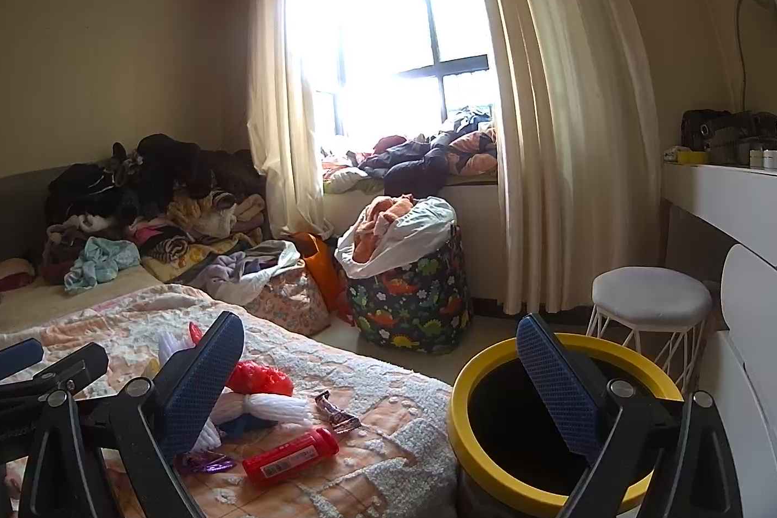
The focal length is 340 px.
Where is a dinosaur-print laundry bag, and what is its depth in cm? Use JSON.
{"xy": [418, 307], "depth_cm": 122.6}
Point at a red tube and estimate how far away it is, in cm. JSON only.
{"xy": [274, 466], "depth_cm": 23.0}
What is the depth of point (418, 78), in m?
2.243
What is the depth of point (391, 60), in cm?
234.4
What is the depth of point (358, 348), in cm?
139.3
